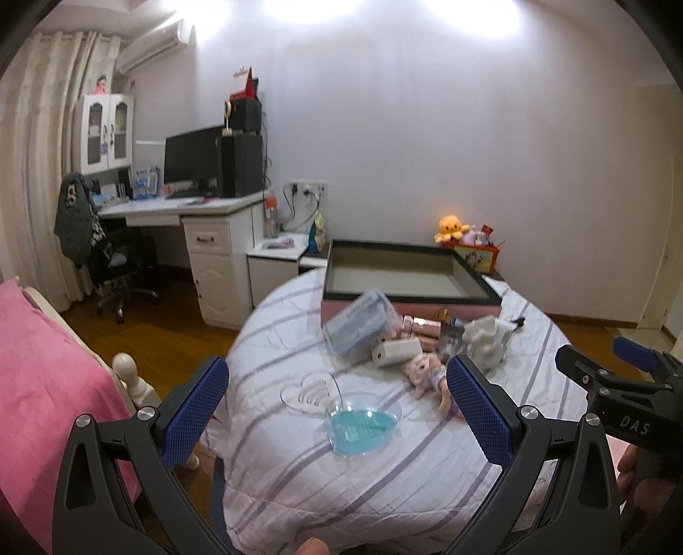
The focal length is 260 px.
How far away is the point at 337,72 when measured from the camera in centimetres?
121.8

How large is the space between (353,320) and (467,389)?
234 millimetres

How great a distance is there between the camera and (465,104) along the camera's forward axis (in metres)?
1.16

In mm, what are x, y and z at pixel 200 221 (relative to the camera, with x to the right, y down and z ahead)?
(-676, -297, 1178)

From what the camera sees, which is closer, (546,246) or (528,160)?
(528,160)

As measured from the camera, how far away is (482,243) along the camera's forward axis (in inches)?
55.41

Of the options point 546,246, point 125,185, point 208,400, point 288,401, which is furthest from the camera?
point 125,185

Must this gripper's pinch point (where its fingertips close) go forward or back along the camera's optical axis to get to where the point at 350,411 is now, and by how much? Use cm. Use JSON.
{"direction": "forward", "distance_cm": 11.0}

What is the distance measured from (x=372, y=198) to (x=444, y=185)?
0.45 meters

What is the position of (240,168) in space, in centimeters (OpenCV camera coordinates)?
(-51.4, -60.9, 127.0)

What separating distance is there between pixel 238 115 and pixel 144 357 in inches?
56.40

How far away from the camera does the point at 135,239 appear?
1454mm

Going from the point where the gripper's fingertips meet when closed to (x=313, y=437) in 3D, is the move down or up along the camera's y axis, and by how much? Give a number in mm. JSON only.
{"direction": "down", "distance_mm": 110}

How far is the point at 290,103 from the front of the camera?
134.6cm

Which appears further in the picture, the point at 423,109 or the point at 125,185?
the point at 125,185

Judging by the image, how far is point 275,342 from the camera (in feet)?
1.10

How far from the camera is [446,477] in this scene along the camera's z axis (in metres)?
0.17

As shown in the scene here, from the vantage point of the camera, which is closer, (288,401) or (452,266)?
(288,401)

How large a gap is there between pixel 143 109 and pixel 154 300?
5.511 ft

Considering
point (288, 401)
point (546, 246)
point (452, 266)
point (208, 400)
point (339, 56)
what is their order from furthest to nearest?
point (546, 246) → point (339, 56) → point (452, 266) → point (288, 401) → point (208, 400)

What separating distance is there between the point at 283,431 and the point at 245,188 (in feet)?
4.58

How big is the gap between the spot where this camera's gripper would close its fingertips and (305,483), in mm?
148

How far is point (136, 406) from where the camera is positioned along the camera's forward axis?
463 millimetres

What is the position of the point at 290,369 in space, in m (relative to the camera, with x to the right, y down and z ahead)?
(-0.052, 0.103, 0.292)

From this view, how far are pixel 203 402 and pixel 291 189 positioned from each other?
5.340ft

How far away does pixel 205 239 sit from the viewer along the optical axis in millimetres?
1217

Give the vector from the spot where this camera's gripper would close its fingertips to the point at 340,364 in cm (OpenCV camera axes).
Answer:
(0.6, 6.5, 17.5)
